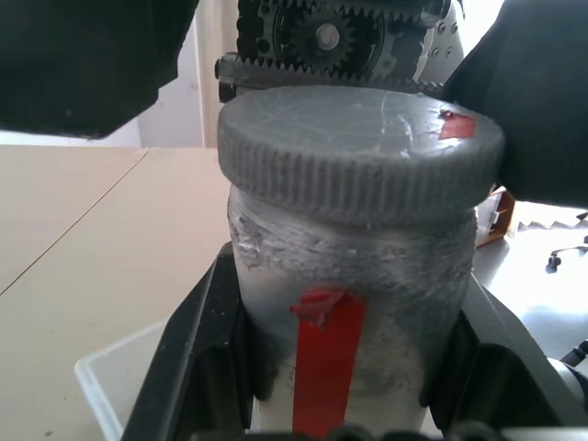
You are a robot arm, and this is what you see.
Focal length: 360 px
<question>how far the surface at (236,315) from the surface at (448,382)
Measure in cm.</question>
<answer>Roughly 4.2 cm.</answer>
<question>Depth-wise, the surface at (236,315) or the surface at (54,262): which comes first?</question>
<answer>The surface at (236,315) is closer to the camera.</answer>
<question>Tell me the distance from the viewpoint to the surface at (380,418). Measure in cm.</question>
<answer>Depth: 6.8 cm.</answer>
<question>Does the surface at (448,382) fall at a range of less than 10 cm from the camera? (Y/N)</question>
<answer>Y.</answer>
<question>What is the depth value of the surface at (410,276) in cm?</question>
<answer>5.6 cm.</answer>
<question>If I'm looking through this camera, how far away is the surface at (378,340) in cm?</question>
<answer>Close to 5.8 cm.</answer>
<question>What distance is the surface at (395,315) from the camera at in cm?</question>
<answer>Somewhere near 5.7 cm.</answer>
